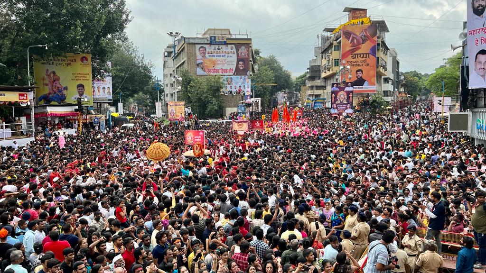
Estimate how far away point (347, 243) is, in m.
6.148
